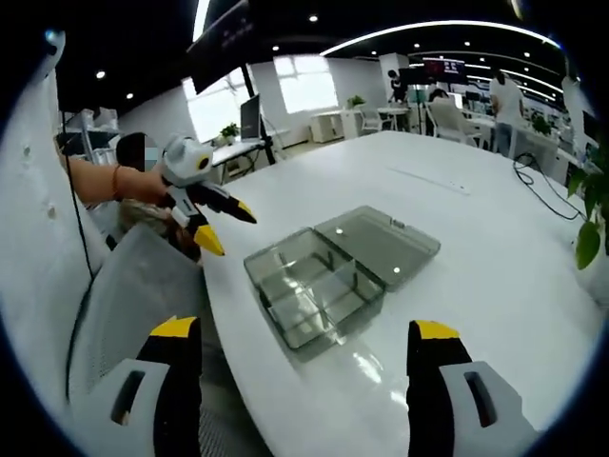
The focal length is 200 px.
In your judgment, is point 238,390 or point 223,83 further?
point 223,83

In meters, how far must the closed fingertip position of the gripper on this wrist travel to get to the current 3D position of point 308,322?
0.112

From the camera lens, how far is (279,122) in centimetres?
446.1

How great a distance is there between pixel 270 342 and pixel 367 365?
4.55 inches

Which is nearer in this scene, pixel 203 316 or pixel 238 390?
pixel 238 390

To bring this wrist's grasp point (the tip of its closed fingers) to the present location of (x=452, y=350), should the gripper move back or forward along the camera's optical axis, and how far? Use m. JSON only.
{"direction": "back", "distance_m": 0.066}

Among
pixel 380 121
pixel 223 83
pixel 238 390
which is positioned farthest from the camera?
pixel 223 83

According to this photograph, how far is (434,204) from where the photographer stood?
367 mm

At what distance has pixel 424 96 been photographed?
2393 millimetres

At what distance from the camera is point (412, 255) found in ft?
0.808

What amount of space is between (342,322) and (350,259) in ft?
0.299

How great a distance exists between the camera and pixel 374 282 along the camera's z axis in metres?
0.213

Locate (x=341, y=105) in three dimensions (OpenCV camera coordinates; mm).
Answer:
(1015, -3610, 4817)

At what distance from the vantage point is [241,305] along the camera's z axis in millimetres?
271

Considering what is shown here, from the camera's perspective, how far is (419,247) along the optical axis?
0.256m

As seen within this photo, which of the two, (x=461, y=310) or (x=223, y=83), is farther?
(x=223, y=83)

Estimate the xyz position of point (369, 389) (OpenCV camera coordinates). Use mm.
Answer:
(63, 153, 145)

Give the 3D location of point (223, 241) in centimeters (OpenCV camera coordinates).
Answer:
(-18.5, 1.9, 42.8)

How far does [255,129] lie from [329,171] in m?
0.494

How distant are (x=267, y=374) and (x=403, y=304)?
0.180 m

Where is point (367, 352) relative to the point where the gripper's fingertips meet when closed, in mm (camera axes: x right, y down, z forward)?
(62, 66, 54)

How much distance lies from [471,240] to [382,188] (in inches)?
10.20

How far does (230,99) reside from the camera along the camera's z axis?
12.446 feet

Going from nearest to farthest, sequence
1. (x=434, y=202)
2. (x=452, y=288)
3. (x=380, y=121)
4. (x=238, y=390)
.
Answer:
(x=238, y=390) < (x=452, y=288) < (x=434, y=202) < (x=380, y=121)

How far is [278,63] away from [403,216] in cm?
552.2

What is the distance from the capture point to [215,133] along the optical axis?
3.993 meters

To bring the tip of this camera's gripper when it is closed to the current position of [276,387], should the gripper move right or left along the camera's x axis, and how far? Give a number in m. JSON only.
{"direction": "left", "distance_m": 0.034}
